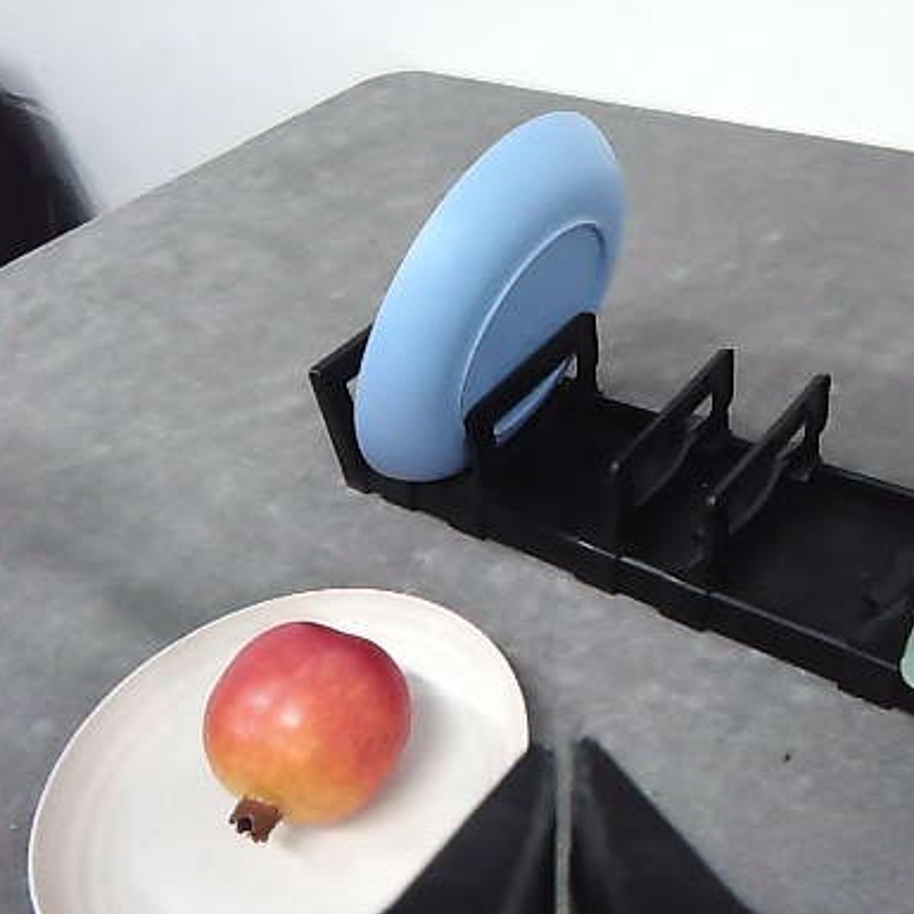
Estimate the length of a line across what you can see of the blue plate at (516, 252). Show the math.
Real span ≈ 18.1 cm
Edge pixels: (359, 442), (608, 149)
Span in pixels = √((608 − 359)² + (442 − 149)²) = 385 px
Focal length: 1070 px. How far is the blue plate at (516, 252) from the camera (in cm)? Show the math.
Depth = focal length × real span / span in pixels = 1070 × 18.1 / 385 = 50.3 cm
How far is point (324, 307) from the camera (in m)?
0.76
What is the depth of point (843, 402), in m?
0.60
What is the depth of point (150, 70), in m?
1.39
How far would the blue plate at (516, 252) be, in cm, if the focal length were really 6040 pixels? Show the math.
Depth = focal length × real span / span in pixels = 6040 × 18.1 / 385 = 284.0 cm
